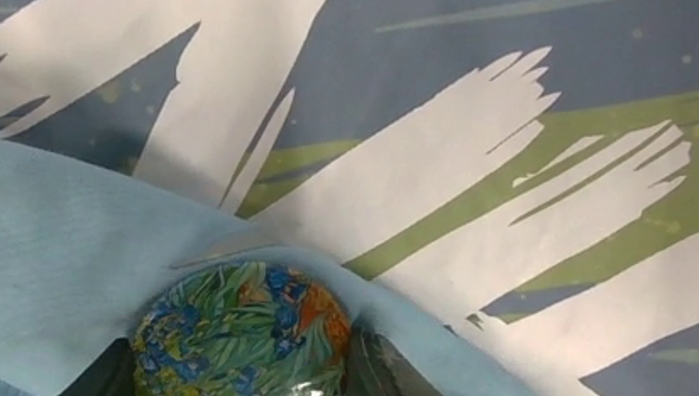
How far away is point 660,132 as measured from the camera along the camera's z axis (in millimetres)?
151

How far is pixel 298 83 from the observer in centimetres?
14.3

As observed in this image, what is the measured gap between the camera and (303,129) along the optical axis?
14.6 centimetres

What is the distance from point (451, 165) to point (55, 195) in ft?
0.251

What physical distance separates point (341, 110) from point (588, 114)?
0.155ft

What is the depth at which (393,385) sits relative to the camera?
0.377 ft

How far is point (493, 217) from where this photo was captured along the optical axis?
0.505 ft

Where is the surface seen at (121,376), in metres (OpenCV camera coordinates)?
(-0.037, 0.029, 0.114)

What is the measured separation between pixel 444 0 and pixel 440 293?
0.192 feet

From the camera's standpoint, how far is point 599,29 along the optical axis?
145 mm

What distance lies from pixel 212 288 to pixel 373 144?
43mm

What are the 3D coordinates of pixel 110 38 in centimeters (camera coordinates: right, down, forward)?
(-4.6, -3.0, 13.7)

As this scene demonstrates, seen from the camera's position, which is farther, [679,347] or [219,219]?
[679,347]

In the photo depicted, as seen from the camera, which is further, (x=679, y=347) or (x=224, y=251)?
(x=679, y=347)

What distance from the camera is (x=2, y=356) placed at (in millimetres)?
139

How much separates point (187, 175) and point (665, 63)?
9.3 centimetres

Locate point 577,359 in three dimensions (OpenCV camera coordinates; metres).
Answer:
(0.048, 0.035, 0.162)

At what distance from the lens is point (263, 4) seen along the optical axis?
0.138 m

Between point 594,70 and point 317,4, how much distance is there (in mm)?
54

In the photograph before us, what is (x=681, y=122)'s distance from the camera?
0.494 feet
